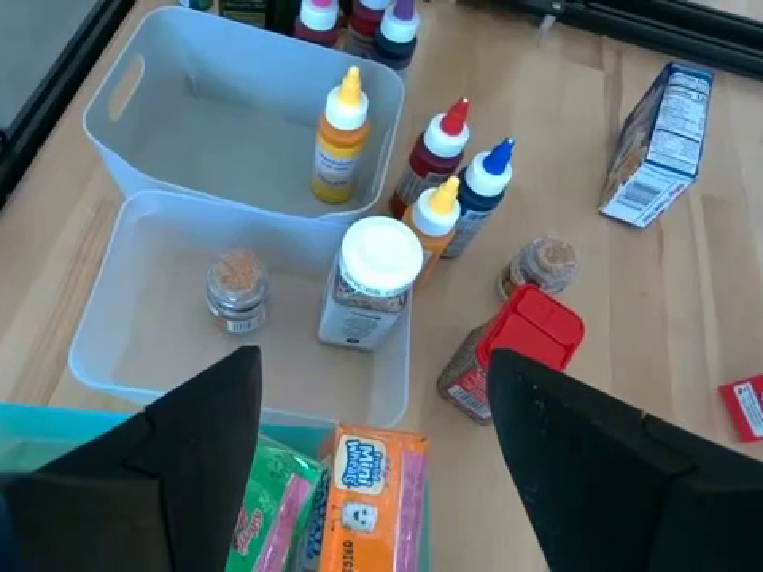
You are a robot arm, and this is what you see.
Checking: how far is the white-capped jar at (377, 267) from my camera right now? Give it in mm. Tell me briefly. The estimated depth of the white-capped jar at (377, 267) from the camera is 272 mm.
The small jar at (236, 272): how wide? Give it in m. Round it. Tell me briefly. A gripper closing on the small jar at (236, 272) needs an opening of about 0.04 m.
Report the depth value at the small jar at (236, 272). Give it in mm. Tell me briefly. The small jar at (236, 272) sits 311 mm from the camera.
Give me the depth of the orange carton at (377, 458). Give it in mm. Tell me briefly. The distance between the lens and the orange carton at (377, 458) is 209 mm.
